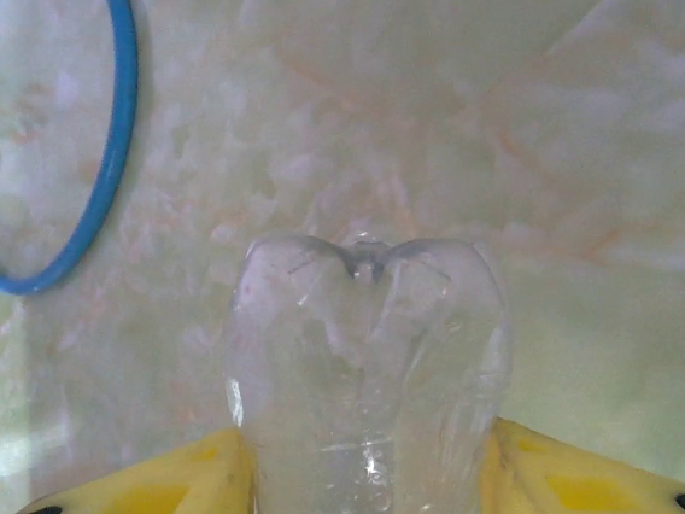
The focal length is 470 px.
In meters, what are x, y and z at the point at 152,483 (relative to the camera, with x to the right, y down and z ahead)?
(-0.029, 0.035, 0.071)

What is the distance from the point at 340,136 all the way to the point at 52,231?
0.608ft

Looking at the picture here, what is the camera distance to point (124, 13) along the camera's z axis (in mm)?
205

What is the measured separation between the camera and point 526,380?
0.122 metres

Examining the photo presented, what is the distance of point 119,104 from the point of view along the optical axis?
0.206 m

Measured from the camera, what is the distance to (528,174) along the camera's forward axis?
120mm

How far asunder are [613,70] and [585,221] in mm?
36

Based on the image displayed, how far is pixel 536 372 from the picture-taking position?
0.120 m

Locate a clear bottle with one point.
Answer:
(367, 339)

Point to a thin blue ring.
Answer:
(123, 134)

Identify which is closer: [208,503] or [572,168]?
[208,503]

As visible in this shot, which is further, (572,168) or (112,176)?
(112,176)

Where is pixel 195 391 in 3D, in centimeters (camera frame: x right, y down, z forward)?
(-6.0, 5.5, 19.4)

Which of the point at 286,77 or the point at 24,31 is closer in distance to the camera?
the point at 286,77

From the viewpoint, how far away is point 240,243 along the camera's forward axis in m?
0.177

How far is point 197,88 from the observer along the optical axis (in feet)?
0.615

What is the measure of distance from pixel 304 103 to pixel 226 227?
0.056 meters

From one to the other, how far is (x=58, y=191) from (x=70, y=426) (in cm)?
12.4

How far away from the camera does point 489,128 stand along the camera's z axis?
125 millimetres
